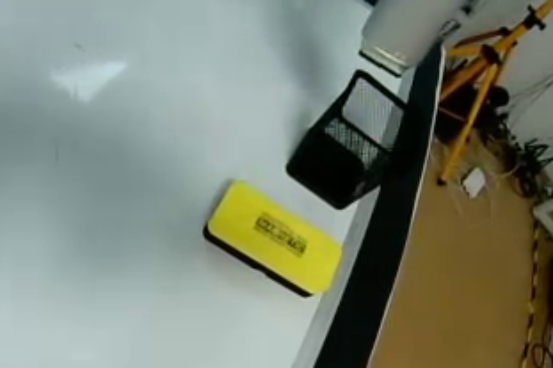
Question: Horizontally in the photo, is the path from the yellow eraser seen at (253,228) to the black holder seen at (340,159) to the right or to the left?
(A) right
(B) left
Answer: (A)

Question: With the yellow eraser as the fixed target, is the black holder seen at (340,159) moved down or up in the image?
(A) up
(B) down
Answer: (B)

